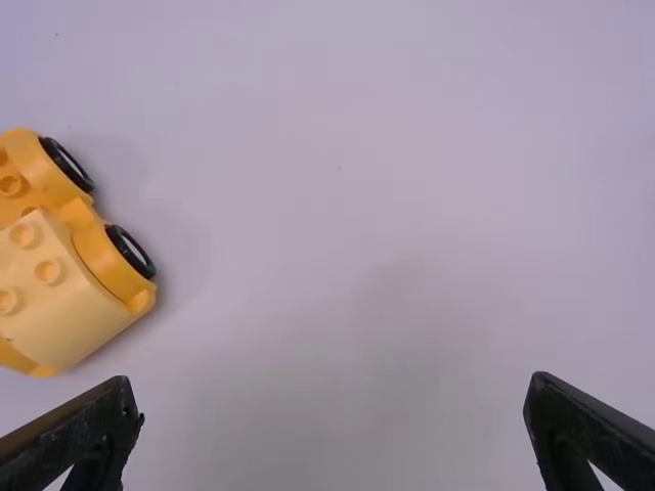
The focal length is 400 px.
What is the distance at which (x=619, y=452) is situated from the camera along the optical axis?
0.213 feet

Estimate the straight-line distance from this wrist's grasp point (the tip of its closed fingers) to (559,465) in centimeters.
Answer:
4.9

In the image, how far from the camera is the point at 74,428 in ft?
0.24

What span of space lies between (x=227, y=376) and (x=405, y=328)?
8.1 cm

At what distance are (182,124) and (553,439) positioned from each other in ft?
0.62

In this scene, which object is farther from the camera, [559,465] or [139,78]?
[139,78]

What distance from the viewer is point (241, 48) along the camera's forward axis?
204 millimetres

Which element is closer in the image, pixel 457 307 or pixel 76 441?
pixel 76 441

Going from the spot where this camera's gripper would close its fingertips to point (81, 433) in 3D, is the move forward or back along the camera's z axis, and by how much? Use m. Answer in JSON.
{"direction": "back", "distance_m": 0.020}

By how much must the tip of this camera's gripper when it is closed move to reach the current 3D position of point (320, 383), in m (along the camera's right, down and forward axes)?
(-0.004, 0.023, 0.080)

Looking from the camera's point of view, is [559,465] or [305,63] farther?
[305,63]

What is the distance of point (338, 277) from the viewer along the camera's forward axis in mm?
184

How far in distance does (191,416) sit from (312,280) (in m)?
0.08

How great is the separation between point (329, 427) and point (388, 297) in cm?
6.2

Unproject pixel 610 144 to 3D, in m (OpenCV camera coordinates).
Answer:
(0.150, -0.056, 0.211)

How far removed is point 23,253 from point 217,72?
121 mm

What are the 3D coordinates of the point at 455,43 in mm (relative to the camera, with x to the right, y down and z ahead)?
(69, -112, 216)

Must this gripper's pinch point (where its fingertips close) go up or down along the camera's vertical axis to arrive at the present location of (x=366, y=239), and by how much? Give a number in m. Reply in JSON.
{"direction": "up", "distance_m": 0.040}

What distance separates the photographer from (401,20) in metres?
0.22

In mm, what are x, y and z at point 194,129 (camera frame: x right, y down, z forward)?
(-65, -58, 193)

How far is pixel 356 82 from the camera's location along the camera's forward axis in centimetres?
20.6

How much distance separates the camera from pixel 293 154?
195 mm

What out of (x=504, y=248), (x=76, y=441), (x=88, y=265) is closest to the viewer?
(x=76, y=441)

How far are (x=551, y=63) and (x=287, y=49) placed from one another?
0.14 metres

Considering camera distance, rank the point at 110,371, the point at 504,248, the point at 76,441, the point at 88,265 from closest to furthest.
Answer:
the point at 76,441
the point at 88,265
the point at 110,371
the point at 504,248

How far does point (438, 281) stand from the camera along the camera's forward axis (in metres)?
0.19

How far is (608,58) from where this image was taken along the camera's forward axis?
0.22 meters
